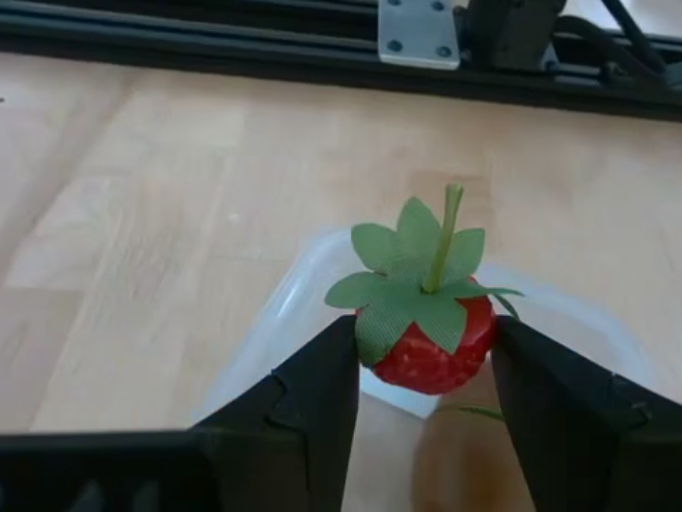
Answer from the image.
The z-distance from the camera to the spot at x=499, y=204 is 247 millimeters.
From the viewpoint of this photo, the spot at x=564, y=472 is 68 millimeters away.
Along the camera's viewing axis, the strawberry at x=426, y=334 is 94 millimeters out.
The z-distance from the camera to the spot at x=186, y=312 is 206 millimeters.
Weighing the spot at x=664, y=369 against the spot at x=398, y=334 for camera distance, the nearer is the spot at x=398, y=334.
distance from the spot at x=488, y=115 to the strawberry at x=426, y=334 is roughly 235 millimeters
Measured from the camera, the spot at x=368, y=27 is 312 millimeters away.
